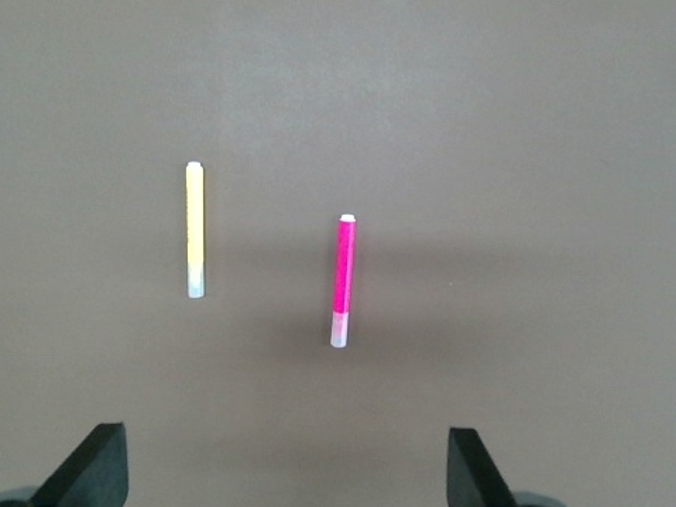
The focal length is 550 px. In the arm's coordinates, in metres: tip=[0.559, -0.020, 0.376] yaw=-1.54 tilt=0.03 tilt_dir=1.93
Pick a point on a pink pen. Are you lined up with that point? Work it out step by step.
Pink pen: pixel (347, 222)
Where the gripper would land: (324, 251)
Error right in the picture ≈ 0.023 m
Error up in the picture ≈ 0.029 m
Picture right, in the arm's axes = (cos(yaw), sin(yaw)) = (cos(-1.54), sin(-1.54)) = (0.031, -1.000)
Picture up, in the arm's axes = (-sin(yaw), cos(yaw)) = (1.000, 0.031)
Move = error right × picture right + error up × picture up = 0.023 × (0.031, -1.000) + 0.029 × (1.000, 0.031) = (0.030, -0.022) m
New position = tip + move = (0.559, -0.020) + (0.030, -0.022) = (0.589, -0.042) m
Distance to move = √(0.030² + (-0.022)²) = 0.037 m
Lined up (within 0.02 m)? 0.037 ≥ 0.02, so no
